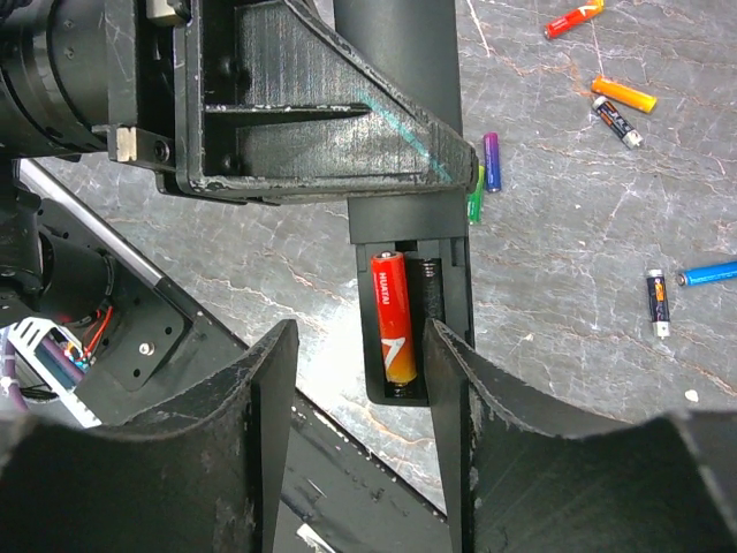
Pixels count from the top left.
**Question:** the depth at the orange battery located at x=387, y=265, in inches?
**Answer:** 5.4

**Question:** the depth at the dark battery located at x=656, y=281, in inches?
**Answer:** 11.0

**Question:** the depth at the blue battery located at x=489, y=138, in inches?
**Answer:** 12.7

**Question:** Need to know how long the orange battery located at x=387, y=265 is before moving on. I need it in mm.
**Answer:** 44

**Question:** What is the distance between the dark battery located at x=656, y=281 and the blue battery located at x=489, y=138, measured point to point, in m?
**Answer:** 0.145

